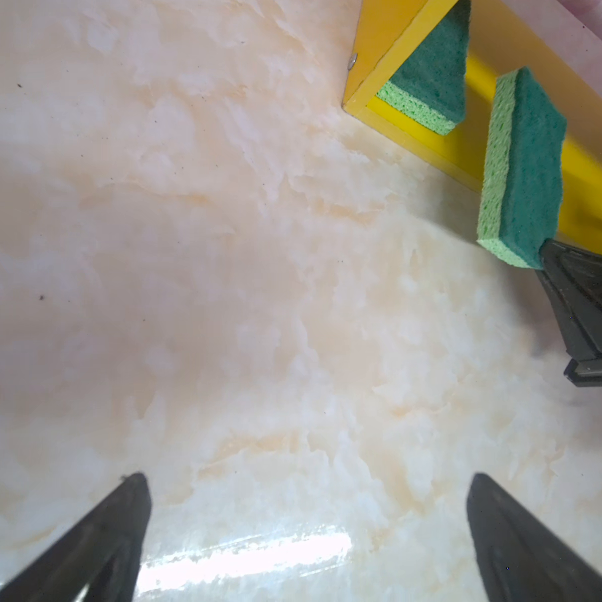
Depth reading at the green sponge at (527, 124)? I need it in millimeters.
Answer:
233 millimetres
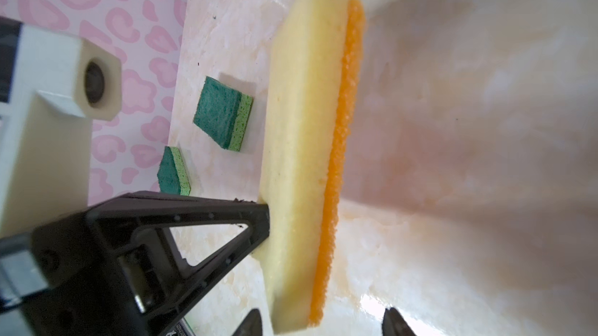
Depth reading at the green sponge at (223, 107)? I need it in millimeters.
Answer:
311 millimetres
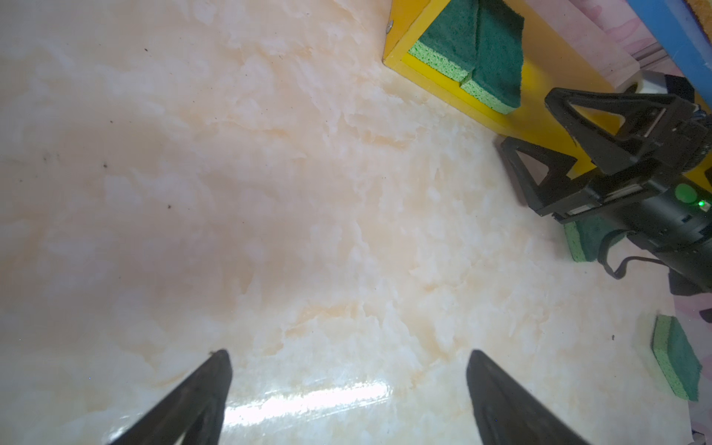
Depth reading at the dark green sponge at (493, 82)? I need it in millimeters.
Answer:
260 millimetres
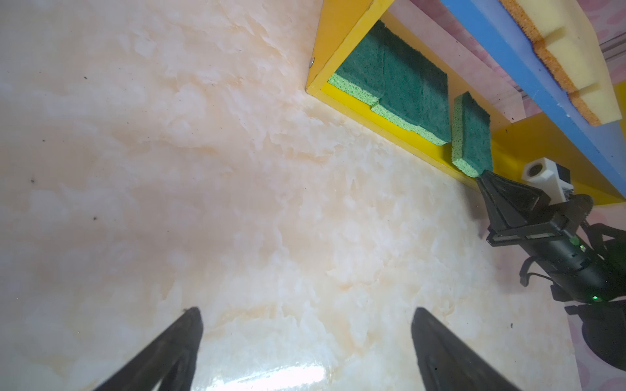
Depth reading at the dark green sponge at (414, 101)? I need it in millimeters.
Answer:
293 millimetres
